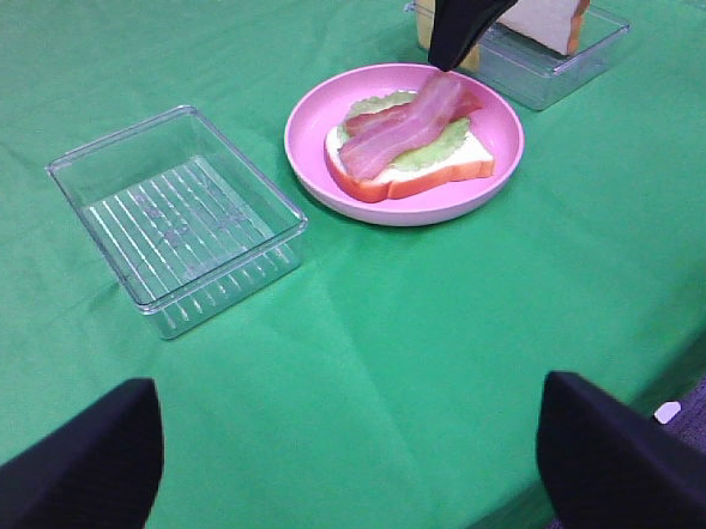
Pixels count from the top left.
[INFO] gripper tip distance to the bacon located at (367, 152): 41 cm.
